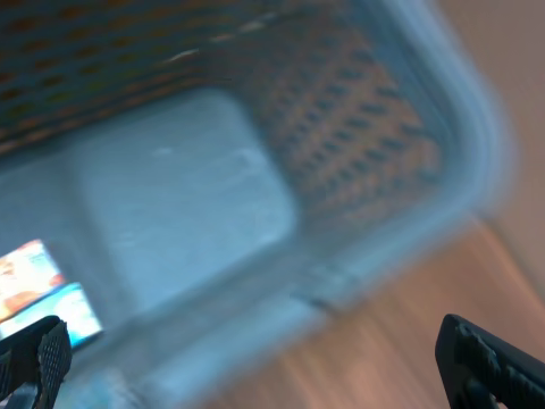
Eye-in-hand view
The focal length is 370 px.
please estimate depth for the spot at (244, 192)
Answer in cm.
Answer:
The camera is 44.8 cm from the spot at (244, 192).
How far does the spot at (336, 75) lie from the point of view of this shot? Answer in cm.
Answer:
Close to 32.0 cm.
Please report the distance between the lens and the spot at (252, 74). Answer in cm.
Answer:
Roughly 42.2 cm.
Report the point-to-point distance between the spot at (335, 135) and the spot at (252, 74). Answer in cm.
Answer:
About 13.7 cm apart.
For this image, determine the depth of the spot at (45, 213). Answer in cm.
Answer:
38.3 cm, roughly.
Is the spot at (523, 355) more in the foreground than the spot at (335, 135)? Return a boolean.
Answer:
true
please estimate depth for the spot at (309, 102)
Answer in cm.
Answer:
Around 36.6 cm.
